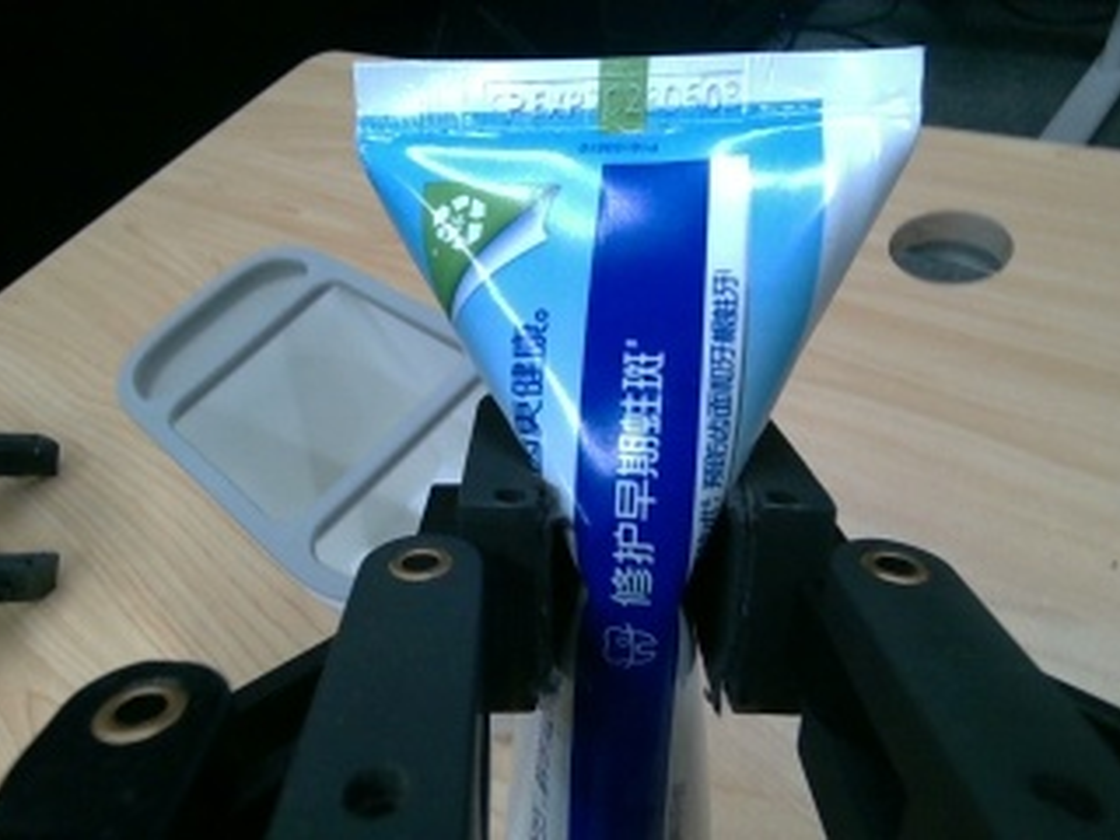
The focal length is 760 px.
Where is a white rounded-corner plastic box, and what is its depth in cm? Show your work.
Location: (302, 383)
Edge pixels: (217, 498), (410, 299)
Span in pixels = sqrt((410 - 217)^2 + (498 - 299)^2) = 277 px
Real span ≈ 7.7 cm
Distance = focal length * real span / span in pixels = 760 * 7.7 / 277 = 21.1 cm
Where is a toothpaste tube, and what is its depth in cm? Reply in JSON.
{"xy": [631, 201], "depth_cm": 7.6}
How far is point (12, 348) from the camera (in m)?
0.474
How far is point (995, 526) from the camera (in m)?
0.254
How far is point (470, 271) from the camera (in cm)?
8.0
